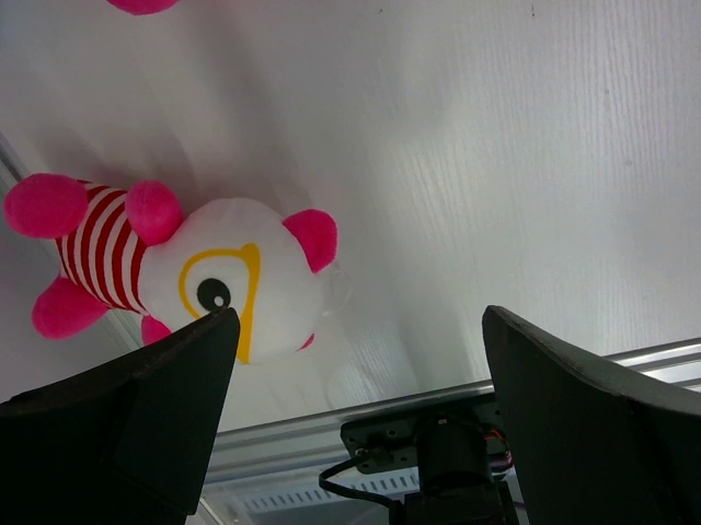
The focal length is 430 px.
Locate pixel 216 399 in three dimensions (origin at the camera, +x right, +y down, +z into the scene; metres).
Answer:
(-0.042, 0.041, 0.128)

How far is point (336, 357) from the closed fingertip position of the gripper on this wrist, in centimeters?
23.3

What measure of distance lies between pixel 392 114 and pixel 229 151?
11.1 cm

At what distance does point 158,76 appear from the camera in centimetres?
26.5

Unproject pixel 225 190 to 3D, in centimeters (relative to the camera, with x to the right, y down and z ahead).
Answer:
(-9.2, -5.1, 30.1)

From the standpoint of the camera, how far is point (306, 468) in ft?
1.458

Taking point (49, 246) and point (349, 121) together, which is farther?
point (49, 246)

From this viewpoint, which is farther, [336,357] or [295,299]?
[336,357]

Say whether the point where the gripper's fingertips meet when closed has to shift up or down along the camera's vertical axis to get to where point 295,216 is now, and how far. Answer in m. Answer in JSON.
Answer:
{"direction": "up", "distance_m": 0.048}

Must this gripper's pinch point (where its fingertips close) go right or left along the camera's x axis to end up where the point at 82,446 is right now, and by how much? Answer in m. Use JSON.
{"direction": "left", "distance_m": 0.045}

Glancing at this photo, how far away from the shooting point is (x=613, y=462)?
0.234ft

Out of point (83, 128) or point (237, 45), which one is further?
point (83, 128)

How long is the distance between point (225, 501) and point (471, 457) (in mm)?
297

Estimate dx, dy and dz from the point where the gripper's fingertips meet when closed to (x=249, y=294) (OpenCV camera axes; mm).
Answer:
(-62, -1, 95)

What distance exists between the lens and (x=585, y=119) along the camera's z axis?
265 millimetres

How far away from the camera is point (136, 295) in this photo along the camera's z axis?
0.267m

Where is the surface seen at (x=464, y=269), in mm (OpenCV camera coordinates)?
(82, 5, 323)

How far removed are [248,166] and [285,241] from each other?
7.5 centimetres

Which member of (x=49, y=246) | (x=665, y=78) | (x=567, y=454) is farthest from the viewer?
(x=49, y=246)

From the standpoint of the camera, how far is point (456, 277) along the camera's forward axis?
1.070 ft

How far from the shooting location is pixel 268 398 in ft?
1.319

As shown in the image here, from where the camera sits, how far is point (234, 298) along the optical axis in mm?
245

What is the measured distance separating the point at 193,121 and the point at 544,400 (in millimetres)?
265

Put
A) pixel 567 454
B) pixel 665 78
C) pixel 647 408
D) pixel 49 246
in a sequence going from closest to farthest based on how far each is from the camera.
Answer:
pixel 647 408
pixel 567 454
pixel 665 78
pixel 49 246

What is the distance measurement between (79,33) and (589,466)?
326mm

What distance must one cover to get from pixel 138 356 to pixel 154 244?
0.575 ft

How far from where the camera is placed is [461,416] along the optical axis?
0.390 metres
